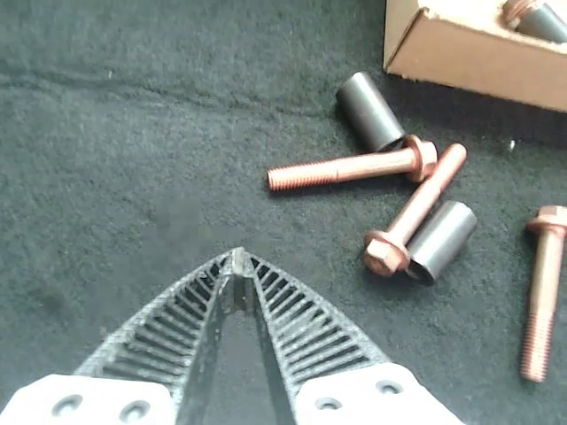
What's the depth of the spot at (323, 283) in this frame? About 16.8 cm.
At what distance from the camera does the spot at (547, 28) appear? About 19.9 cm.
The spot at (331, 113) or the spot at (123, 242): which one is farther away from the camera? The spot at (331, 113).
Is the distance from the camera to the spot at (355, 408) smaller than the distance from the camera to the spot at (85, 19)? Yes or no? Yes.
